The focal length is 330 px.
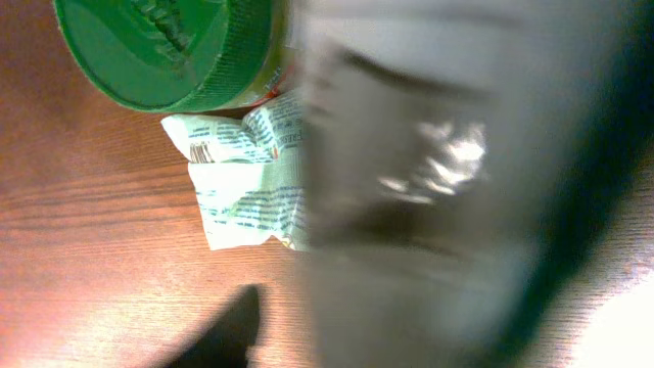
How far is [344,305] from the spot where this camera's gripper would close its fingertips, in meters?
0.102

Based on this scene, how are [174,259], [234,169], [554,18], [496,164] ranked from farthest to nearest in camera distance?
[174,259] > [234,169] > [496,164] > [554,18]

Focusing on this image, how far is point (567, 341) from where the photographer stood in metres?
0.161

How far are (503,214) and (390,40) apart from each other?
3.53 inches

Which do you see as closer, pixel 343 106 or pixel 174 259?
pixel 343 106

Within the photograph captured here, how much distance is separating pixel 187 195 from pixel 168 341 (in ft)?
0.447

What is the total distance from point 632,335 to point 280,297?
0.183 meters

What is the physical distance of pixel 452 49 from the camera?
13.0 centimetres

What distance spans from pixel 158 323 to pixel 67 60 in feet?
0.674

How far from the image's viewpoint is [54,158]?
9.99 inches

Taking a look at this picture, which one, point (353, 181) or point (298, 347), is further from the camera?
point (298, 347)

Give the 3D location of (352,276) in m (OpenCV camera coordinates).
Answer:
(0.015, 0.051, 0.179)

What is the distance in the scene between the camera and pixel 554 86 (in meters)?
0.127

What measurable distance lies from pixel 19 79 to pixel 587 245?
36.9cm

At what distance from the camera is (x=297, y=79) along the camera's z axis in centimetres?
14.1

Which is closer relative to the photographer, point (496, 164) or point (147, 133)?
point (496, 164)

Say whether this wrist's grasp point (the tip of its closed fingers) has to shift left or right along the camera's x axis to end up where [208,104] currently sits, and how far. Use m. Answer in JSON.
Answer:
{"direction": "left", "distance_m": 0.039}

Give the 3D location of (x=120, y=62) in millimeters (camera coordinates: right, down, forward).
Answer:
(-66, -39, 106)

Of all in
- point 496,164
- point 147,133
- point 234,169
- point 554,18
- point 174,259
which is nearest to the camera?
point 554,18

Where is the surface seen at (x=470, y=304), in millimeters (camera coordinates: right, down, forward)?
(72, 60, 163)

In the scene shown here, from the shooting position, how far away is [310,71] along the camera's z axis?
0.462 ft

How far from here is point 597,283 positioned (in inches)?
5.94

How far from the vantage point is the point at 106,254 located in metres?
0.264

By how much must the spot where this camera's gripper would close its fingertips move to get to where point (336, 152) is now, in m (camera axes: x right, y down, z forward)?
(0.006, -0.049, 0.057)

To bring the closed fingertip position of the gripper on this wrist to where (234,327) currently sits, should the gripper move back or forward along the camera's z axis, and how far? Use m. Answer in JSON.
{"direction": "back", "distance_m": 0.027}

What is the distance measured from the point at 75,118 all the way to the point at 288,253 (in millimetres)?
182

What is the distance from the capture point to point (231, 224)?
0.166 m
